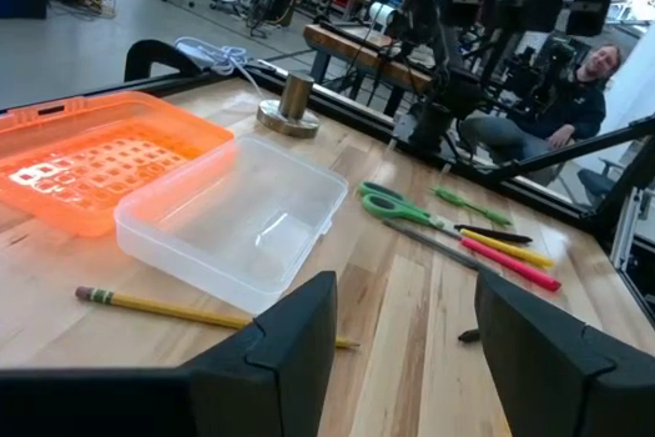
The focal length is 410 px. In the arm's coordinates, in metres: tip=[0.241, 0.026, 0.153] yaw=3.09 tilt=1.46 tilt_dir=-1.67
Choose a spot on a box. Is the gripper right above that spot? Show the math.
Box: at (235, 226)
Going straight down, the gripper lands: below the picture
Gap right in the picture ≈ -0.094 m
Gap up in the picture ≈ 0.239 m
Picture right, in the arm's axes = (cos(yaw), sin(yaw)) = (cos(3.09), sin(3.09)) = (-0.999, 0.052)
Picture up, in the arm's axes = (-sin(yaw), cos(yaw)) = (-0.052, -0.999)
Move = gap right × picture right + gap up × picture up = -0.094 × (-0.999, 0.052) + 0.239 × (-0.052, -0.999) = (0.081, -0.244) m
Goal = tip + move = (0.241, 0.026) + (0.081, -0.244) = (0.322, -0.218) m
Distance to move = √(0.081² + (-0.244)²) = 0.257 m
Lined up (within 0.02 m)? 0.257 ≥ 0.02, so no
